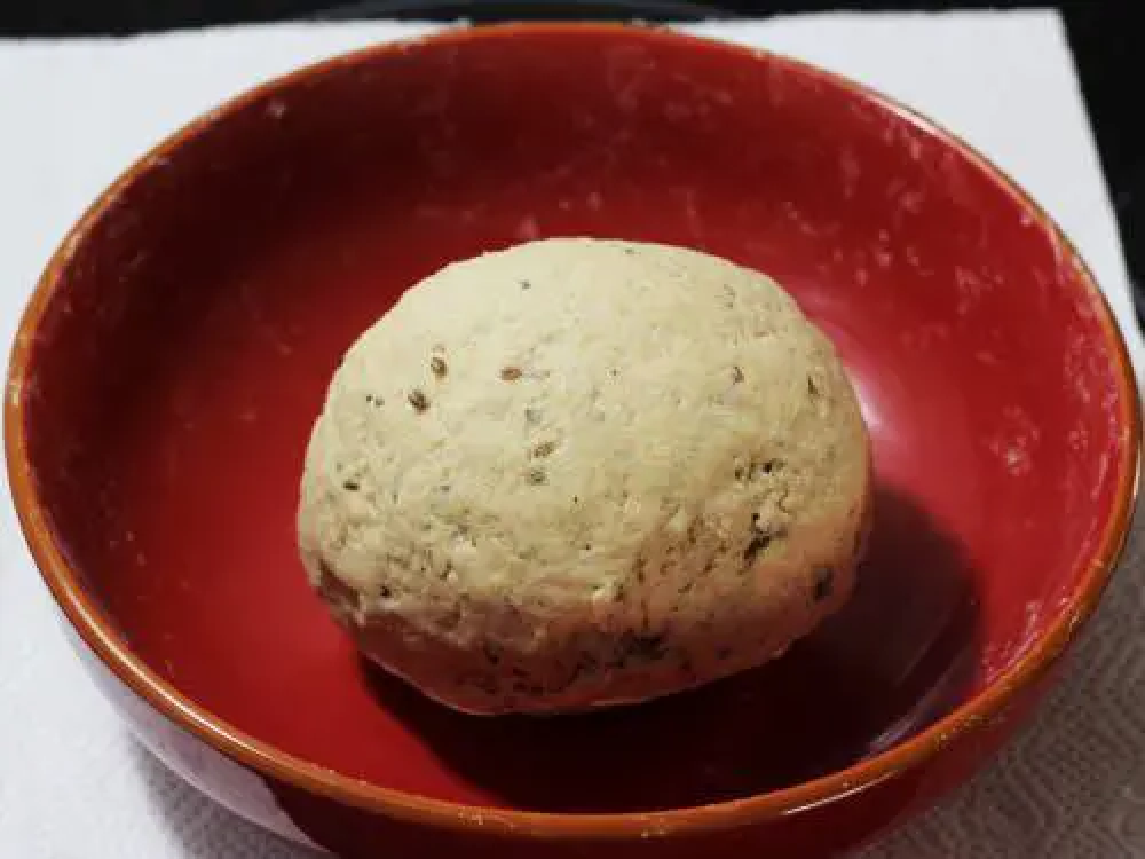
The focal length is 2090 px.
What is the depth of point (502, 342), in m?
0.373
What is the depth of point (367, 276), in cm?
46.9
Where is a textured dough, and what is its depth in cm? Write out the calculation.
Position in the image: (582, 477)
Endpoints: (298, 523), (866, 436)
Size in pixels = sqrt((866 - 298)^2 + (523 - 436)^2) = 575 px
True size: about 10.0 cm
Depth = focal length * true size / size in pixels = 2090 * 10.0 / 575 = 36.3 cm
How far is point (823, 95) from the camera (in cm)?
45.5
